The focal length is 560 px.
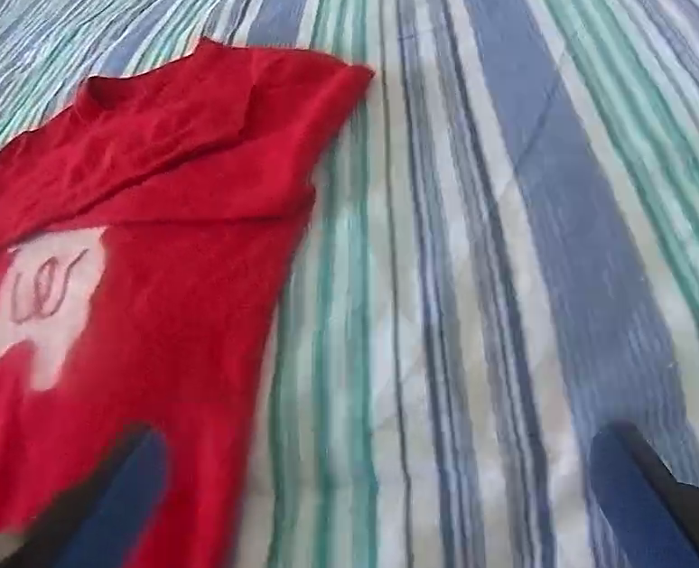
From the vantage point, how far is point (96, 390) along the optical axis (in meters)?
0.288

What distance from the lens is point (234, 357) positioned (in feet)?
0.923

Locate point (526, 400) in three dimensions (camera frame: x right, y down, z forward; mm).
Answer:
(77, 51, 230)

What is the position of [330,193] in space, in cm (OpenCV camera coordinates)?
(-1.1, -5.5, 33.7)

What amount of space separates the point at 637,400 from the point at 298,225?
21.0 cm

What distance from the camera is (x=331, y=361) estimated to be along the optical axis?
0.883 ft

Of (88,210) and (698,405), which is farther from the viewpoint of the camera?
(88,210)

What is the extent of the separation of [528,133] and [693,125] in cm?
10.6

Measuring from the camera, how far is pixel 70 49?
669mm

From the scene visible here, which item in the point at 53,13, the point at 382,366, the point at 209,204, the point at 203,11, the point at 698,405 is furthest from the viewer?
the point at 53,13

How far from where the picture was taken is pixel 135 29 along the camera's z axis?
2.043ft

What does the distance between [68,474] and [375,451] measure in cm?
16.6

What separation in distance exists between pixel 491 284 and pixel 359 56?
244 mm

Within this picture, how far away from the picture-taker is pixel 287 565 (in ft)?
0.700

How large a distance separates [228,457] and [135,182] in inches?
9.43

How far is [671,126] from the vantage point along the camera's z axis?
0.945ft

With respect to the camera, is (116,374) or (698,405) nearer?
(698,405)

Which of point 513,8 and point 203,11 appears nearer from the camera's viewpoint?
point 513,8

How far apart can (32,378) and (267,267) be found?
0.169 metres

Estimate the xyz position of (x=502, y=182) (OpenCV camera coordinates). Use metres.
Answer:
(0.085, -0.056, 0.299)

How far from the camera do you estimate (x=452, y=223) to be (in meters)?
0.295

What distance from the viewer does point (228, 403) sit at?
265 mm

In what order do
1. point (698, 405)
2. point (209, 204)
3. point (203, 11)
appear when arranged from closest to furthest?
point (698, 405) < point (209, 204) < point (203, 11)
